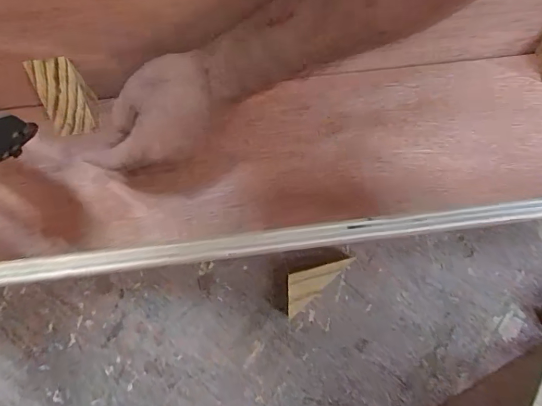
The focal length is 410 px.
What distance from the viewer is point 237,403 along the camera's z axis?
15.22 inches

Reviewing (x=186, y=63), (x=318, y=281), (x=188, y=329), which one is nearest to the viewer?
(x=186, y=63)

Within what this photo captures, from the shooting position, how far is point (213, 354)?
0.391 meters

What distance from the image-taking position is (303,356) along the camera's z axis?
0.389m

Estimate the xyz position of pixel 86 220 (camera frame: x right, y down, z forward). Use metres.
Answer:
(-0.171, 0.013, 0.402)

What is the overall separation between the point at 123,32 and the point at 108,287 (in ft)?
0.755

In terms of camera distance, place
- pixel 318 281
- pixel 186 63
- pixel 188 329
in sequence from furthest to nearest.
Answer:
pixel 188 329
pixel 318 281
pixel 186 63

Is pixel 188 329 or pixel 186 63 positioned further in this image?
pixel 188 329

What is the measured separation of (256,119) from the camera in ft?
1.288

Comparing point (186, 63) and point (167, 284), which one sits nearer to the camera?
point (186, 63)

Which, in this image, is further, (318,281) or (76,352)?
(76,352)

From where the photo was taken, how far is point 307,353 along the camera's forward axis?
389 mm

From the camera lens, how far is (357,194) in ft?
1.269

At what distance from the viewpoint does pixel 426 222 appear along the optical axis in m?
0.235

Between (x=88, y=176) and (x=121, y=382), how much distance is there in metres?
0.186

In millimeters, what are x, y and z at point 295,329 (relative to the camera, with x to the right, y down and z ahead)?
(24, 110, 390)

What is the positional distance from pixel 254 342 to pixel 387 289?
130 millimetres

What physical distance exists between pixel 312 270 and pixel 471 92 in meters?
0.238

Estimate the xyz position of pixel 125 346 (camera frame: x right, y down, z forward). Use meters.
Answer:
(-0.127, 0.124, 0.397)

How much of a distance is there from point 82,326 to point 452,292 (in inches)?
13.29

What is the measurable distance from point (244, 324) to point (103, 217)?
164 mm

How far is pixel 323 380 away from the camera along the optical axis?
386 millimetres

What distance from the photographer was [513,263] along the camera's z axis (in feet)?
1.264
